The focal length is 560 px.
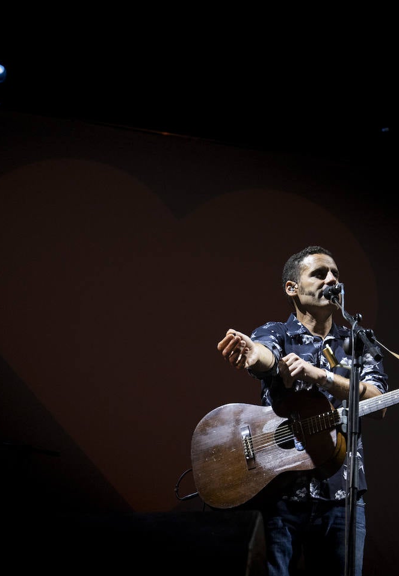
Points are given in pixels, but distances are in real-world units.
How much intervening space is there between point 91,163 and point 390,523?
337 cm

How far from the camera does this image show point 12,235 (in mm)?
4081

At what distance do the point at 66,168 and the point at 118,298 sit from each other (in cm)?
108

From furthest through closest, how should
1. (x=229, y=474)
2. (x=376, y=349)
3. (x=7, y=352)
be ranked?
1. (x=7, y=352)
2. (x=229, y=474)
3. (x=376, y=349)

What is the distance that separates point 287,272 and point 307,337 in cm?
49

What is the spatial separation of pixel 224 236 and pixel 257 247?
0.86 feet

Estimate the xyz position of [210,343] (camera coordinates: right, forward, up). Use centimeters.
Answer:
(8, 404, -40)

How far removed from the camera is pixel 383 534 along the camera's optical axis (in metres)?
3.72

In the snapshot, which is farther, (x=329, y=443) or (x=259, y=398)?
(x=259, y=398)

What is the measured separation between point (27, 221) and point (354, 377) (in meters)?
2.88

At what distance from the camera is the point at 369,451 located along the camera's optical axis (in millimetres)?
3897

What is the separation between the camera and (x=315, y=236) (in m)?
4.34

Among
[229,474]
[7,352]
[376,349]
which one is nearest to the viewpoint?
[376,349]

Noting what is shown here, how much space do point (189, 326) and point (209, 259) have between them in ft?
1.76

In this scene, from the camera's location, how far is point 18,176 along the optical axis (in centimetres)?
418

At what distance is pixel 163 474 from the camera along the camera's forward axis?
381 cm

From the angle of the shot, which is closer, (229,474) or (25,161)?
(229,474)

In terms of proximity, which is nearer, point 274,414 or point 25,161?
point 274,414

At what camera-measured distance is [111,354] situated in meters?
3.97

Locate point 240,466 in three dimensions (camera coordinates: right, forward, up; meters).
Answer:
(0.19, 2.61, -0.84)

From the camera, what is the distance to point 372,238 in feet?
14.4

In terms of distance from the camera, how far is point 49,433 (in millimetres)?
3815

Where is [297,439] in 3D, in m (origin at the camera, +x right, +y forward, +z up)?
(0.44, 2.50, -0.68)
